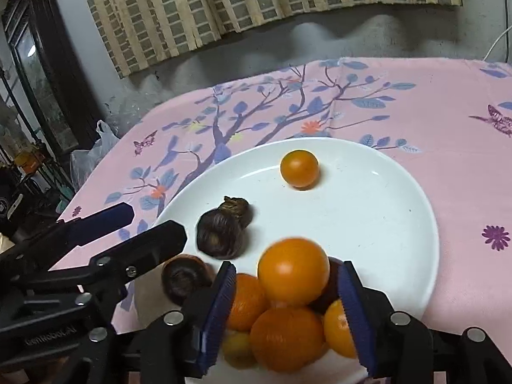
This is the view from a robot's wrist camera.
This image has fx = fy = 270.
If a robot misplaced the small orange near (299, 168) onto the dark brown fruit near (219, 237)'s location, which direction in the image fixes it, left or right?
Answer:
Right.
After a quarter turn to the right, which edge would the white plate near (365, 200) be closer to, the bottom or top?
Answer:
Bottom.
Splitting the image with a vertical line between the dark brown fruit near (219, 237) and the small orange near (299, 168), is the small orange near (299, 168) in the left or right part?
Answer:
Right.
